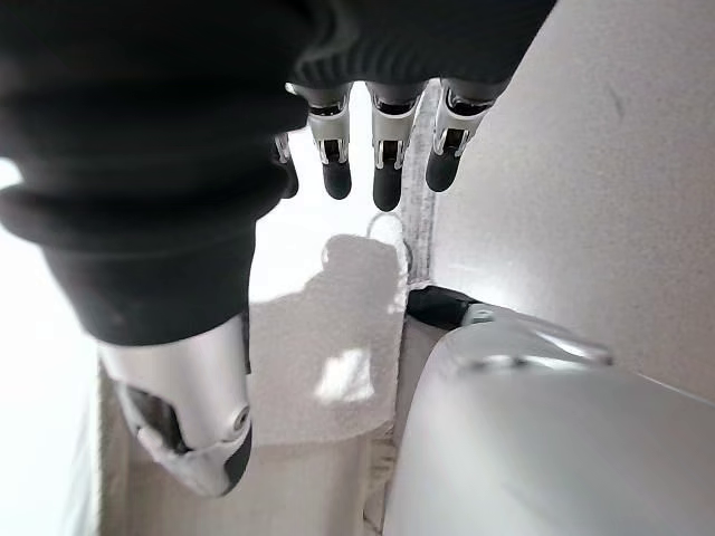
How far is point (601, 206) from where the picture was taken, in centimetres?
62.9cm
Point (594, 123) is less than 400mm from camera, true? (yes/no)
no
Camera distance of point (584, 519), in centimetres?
13.8cm
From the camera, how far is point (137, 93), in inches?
2.2in
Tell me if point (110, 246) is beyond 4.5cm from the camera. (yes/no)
yes
